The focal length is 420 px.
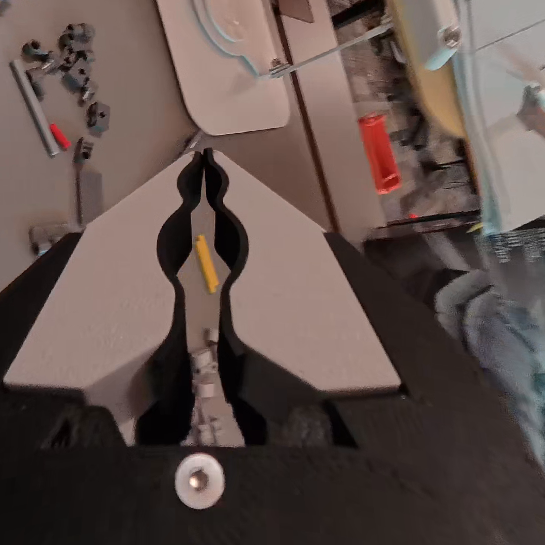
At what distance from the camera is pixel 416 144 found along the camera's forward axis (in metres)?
3.712

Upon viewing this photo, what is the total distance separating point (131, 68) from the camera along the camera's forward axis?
0.852 ft

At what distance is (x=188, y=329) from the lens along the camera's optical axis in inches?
11.57

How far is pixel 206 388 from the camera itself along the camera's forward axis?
0.961 feet

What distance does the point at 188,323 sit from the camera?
0.294 meters

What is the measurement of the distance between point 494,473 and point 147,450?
45 millimetres

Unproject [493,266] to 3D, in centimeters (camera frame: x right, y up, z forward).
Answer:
(22.7, 1.4, 49.5)

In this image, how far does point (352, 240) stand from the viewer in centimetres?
54.1

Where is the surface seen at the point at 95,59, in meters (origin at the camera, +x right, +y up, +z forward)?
(-0.115, 0.138, 0.235)

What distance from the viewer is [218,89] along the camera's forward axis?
33.7 cm

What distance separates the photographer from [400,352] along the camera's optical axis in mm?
77

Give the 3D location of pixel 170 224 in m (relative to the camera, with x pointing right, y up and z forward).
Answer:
(-0.024, 0.012, 0.095)

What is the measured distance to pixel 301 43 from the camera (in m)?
0.485
